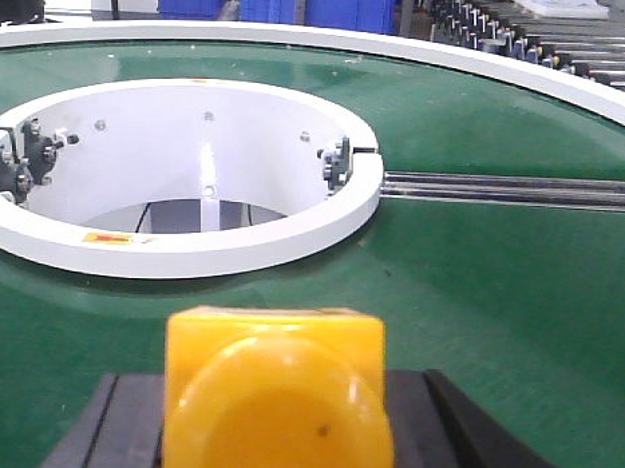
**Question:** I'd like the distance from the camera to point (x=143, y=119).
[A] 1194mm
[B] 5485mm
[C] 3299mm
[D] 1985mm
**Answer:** A

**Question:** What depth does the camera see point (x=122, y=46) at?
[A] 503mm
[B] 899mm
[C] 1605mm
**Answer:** C

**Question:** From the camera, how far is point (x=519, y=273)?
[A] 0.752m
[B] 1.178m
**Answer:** A

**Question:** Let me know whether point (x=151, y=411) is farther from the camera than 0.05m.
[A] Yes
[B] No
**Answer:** A

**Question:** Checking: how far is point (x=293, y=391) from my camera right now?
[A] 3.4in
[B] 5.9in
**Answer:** A

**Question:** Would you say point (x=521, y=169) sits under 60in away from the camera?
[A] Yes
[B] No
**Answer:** A

